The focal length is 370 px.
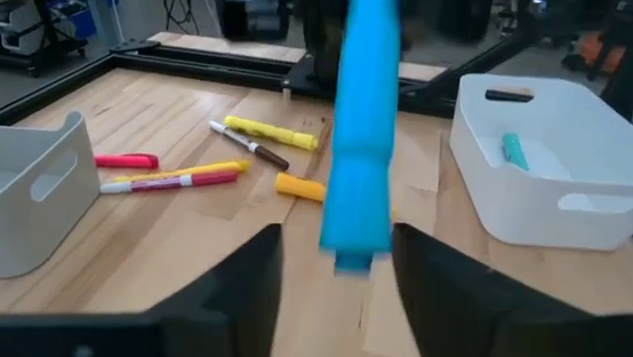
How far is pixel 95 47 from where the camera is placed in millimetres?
2830

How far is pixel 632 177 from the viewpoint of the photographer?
0.342 m

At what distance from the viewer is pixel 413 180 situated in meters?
0.403

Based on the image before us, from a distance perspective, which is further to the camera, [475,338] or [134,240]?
[134,240]

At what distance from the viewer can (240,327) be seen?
0.062 meters

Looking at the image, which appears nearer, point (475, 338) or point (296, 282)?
point (475, 338)

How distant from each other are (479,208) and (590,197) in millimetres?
87

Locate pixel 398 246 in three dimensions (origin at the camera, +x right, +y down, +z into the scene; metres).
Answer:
(0.022, 0.018, 0.100)

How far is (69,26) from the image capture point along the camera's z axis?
271.9 cm

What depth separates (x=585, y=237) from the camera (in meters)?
0.321

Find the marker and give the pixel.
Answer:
[360,118]

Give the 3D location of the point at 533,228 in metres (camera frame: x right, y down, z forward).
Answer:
(0.184, 0.042, 0.318)

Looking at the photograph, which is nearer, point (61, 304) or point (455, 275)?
point (455, 275)

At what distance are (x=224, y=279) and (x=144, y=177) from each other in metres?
0.344

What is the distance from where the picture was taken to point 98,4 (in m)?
2.458

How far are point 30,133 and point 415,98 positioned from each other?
1.476ft

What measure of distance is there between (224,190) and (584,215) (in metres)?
0.322

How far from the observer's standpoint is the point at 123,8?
3.105 metres
